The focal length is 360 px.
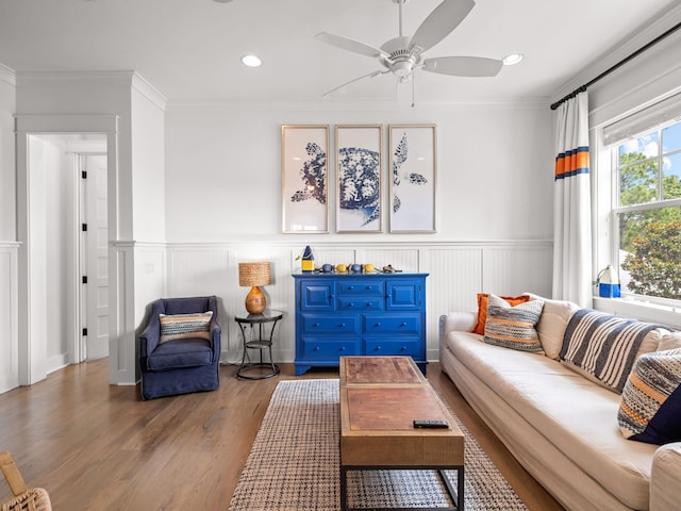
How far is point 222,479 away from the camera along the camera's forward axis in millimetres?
1976

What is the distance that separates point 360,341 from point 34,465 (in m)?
2.50

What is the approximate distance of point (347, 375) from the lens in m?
2.43

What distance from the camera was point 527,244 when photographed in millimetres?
4062

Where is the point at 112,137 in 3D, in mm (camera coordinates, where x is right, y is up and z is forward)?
(-2169, 1117, 3426)

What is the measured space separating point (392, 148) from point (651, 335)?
2.86 meters

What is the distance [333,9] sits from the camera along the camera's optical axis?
8.11ft

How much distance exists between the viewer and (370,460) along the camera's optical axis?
159 centimetres

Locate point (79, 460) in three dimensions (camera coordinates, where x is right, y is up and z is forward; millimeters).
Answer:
(-1581, -1240, 2182)

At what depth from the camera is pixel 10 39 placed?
9.33 ft

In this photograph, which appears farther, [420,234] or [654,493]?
[420,234]

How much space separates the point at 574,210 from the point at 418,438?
9.79ft

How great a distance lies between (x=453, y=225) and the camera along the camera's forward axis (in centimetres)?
410

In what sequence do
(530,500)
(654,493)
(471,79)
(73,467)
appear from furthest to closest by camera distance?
(471,79)
(73,467)
(530,500)
(654,493)

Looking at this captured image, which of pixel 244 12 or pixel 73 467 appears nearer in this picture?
pixel 73 467

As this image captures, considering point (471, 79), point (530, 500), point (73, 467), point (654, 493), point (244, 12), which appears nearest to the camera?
point (654, 493)

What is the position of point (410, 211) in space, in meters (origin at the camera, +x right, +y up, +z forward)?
(0.79, 0.50, 4.06)

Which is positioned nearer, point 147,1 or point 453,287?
point 147,1

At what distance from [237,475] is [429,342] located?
8.65 feet

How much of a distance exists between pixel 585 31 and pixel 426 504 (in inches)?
135

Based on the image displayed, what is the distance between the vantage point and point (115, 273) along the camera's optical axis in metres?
3.42

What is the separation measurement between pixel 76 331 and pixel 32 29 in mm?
2992

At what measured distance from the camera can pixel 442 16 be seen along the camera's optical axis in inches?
73.0
